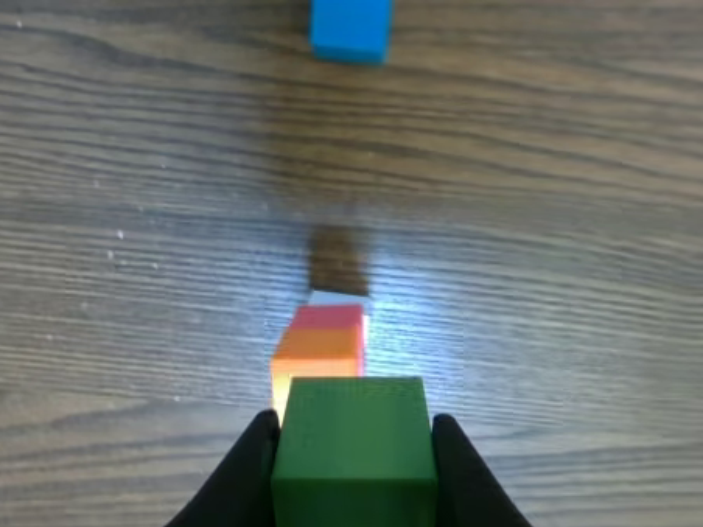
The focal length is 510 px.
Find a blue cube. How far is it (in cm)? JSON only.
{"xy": [350, 28], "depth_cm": 18.0}
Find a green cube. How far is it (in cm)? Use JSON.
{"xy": [350, 443], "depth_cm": 8.2}
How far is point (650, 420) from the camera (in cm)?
24.2
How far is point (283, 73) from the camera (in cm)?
20.5
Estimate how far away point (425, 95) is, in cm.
20.6
